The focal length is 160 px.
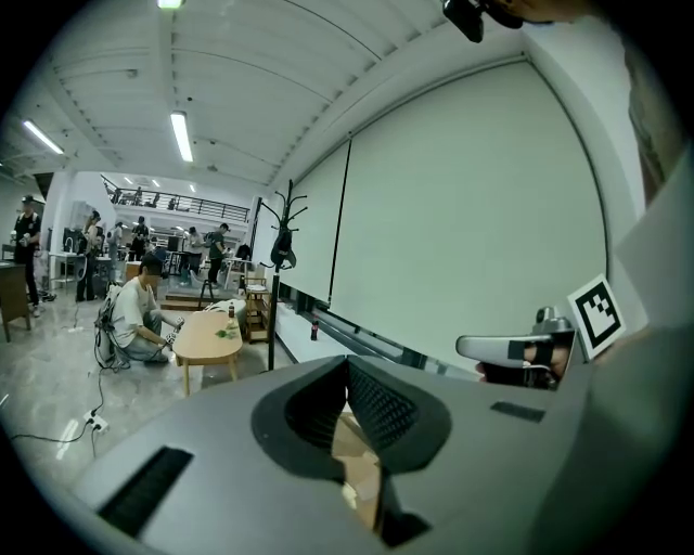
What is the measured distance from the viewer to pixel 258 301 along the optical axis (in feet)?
7.617

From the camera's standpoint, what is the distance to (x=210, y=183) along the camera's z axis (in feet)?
8.786

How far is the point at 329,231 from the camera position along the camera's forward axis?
1.639 meters

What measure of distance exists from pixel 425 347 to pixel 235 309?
86.28 inches

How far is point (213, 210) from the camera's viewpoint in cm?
457.2

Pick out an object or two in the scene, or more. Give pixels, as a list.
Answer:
- tan wall (356,450)

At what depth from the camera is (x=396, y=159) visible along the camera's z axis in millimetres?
1026

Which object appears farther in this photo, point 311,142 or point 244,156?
point 244,156

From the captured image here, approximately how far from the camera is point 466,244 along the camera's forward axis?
67.7 cm

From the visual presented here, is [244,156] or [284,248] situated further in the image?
[244,156]

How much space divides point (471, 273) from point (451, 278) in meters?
0.097

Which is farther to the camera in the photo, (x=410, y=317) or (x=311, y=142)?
(x=311, y=142)

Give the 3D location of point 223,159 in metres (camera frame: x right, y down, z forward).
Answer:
(-2.282, -2.207, 2.227)

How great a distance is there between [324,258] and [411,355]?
1182 millimetres

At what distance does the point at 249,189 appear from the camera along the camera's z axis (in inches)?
126.67

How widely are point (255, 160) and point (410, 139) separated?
2835 mm

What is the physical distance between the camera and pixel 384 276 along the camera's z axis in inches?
41.61

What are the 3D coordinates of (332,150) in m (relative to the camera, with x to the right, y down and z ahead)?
(-0.175, -1.599, 1.735)
